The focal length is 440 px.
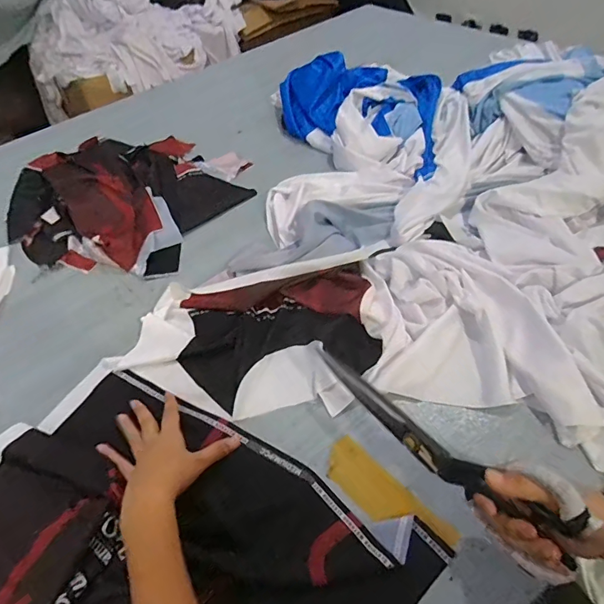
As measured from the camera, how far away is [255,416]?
0.519m

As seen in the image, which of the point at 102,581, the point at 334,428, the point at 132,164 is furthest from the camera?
the point at 132,164

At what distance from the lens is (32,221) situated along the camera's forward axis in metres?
0.761

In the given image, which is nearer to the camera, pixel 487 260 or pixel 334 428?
pixel 334 428

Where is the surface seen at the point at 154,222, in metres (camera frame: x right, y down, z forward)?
(-0.248, -0.134, 0.737)

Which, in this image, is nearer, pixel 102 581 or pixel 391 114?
pixel 102 581

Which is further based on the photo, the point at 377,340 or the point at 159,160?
the point at 159,160

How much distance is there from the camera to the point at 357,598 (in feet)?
1.278

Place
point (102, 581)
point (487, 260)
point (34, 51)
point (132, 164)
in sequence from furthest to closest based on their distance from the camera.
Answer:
1. point (34, 51)
2. point (132, 164)
3. point (487, 260)
4. point (102, 581)

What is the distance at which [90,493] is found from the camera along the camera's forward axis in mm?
457

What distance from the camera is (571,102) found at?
766 mm

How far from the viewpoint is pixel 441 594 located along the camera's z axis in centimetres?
38.9

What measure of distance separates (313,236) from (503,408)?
35.3 cm

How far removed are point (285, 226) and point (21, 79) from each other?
2048 millimetres

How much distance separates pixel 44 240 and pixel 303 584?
64.8 centimetres

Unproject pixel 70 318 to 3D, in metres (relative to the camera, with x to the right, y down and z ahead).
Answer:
(-0.334, 0.024, 0.639)

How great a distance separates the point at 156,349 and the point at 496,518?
431 mm

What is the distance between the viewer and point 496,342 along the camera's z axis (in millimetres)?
543

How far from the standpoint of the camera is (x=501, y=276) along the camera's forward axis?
23.72 inches

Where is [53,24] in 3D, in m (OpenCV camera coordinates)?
(-1.038, -1.160, 1.841)

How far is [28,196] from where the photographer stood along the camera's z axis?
0.791 metres

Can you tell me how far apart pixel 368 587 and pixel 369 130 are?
0.739 meters

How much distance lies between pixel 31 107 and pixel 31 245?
72.08 inches
